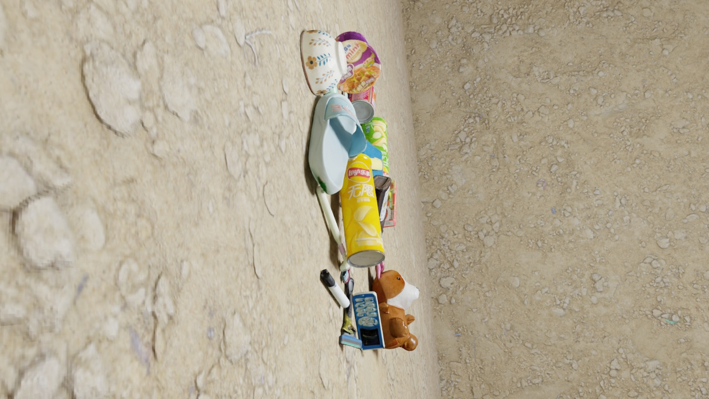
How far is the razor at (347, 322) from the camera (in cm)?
93.5
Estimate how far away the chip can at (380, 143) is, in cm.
126.8
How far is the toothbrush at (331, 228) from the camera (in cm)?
89.7
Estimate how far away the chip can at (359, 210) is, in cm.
95.0
